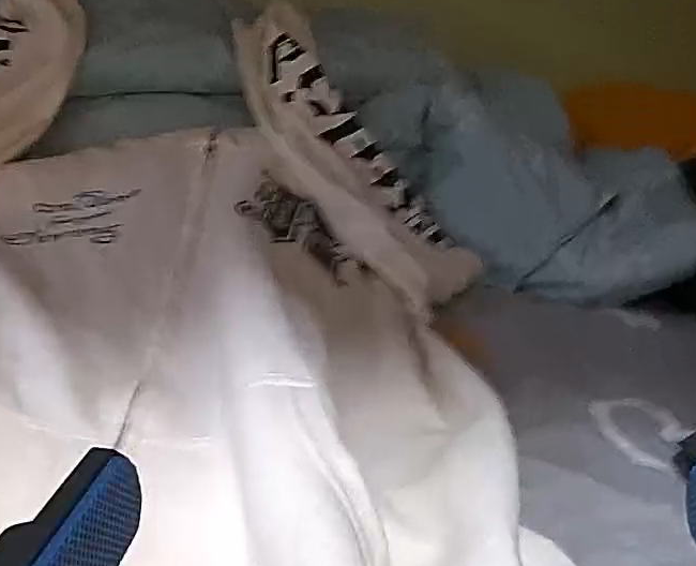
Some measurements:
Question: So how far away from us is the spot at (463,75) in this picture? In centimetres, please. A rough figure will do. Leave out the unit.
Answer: 85

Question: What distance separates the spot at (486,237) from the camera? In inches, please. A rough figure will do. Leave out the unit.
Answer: 29

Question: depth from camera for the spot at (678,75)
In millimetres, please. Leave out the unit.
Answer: 1183

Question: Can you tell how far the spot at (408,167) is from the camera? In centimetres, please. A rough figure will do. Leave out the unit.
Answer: 81

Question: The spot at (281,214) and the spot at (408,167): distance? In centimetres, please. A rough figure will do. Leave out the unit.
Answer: 30

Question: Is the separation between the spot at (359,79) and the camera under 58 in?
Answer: Yes

